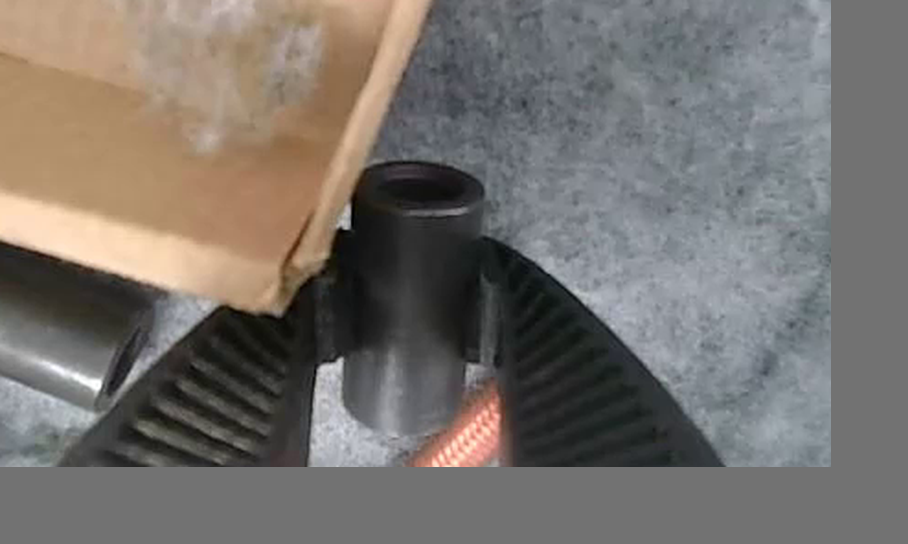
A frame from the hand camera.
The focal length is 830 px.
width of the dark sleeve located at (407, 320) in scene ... 21 mm
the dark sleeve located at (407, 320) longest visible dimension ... 39 mm
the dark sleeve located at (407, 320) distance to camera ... 112 mm
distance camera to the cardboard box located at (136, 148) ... 104 mm
